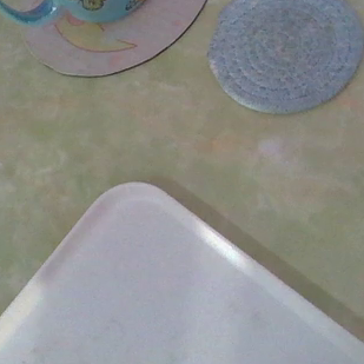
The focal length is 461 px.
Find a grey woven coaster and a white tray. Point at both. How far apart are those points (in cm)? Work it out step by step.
Grey woven coaster: at (287, 46), depth ≈ 32.0 cm
White tray: at (166, 327), depth ≈ 27.2 cm
Offset across the image ≈ 19.5 cm
Depth offset = 32.0 - 27.2 = 4.8 cm
Straight-line distance = √(offset across the image² + depth offset²) = √(19.5² + 4.8²) = 20.1 cm
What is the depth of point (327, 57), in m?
0.308
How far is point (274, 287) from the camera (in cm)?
26.1
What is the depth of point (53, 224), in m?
0.323
